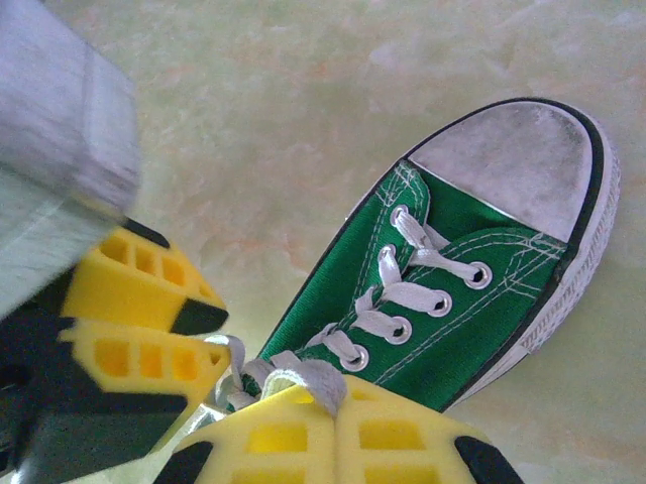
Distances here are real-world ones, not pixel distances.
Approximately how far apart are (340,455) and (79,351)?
0.074 metres

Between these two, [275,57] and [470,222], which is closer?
[470,222]

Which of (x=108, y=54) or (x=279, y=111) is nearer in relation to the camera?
(x=279, y=111)

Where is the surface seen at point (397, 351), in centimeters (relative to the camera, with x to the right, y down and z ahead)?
(2.4, 3.7, 13.4)

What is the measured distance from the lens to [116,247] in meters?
0.130

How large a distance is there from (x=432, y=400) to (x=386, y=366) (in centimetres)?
2.0

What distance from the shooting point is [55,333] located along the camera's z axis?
9.7cm

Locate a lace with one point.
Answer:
[312,376]

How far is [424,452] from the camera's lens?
6.1 cm

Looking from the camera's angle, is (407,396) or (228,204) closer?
(407,396)

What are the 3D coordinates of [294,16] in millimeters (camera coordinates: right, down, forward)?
(-23, -162, 278)

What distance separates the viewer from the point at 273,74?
0.268 meters

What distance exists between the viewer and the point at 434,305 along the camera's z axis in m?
0.133

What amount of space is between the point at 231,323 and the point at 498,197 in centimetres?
14.9

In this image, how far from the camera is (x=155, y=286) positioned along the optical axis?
13.3cm

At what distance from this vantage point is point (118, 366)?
0.349ft

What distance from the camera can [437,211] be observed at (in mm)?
149

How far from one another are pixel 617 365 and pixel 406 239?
8.9 cm
